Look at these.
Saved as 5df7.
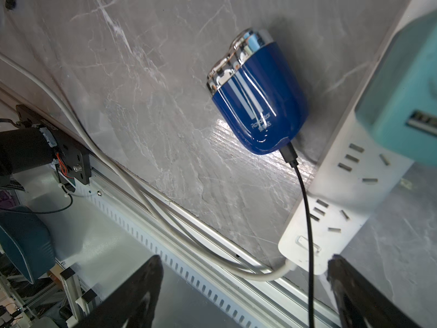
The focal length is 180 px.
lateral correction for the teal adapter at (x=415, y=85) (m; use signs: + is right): 0.05
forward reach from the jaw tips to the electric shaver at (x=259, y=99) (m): 0.06
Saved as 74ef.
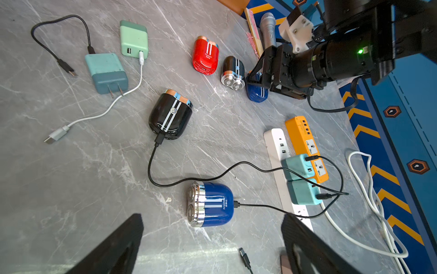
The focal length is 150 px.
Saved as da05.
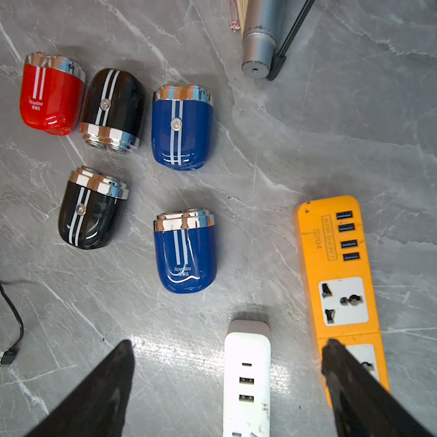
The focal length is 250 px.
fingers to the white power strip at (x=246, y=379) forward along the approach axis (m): 0.07
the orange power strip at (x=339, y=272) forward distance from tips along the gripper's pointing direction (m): 0.09
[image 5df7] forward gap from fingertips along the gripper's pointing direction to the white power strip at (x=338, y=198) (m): 0.04
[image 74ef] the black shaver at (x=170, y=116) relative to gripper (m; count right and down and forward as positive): [-0.06, -0.01, 0.15]
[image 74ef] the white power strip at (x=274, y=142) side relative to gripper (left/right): right
